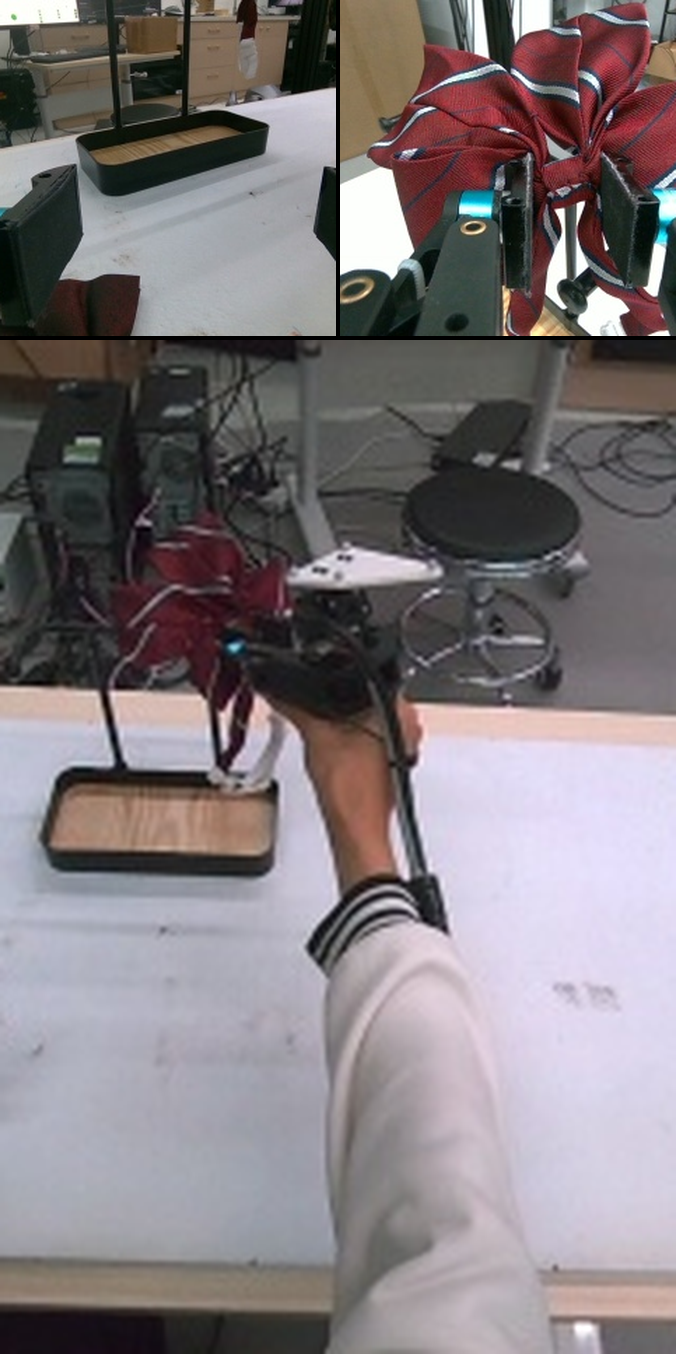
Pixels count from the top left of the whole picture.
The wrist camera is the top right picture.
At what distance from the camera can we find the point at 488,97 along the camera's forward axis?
12.6 cm

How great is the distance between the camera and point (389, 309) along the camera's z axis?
0.06 meters

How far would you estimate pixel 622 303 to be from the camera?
11.38 inches

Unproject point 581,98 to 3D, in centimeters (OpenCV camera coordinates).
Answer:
(2.7, -2.6, 11.0)

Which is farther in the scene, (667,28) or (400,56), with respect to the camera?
(667,28)

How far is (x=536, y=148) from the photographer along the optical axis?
0.364 ft

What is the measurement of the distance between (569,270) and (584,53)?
168 millimetres

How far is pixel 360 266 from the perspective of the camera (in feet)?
1.18

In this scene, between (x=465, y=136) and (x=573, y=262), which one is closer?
(x=465, y=136)

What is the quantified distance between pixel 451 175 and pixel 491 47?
1.19 meters

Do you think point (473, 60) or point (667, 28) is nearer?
point (473, 60)

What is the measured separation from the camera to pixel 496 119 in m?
0.12

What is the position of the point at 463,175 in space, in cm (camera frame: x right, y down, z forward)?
(-1.5, 0.3, 10.5)

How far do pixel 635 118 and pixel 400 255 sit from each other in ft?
1.10

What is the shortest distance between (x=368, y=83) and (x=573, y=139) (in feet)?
5.94

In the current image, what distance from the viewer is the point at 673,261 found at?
7.0 cm

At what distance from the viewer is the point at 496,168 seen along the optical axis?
10.8 cm
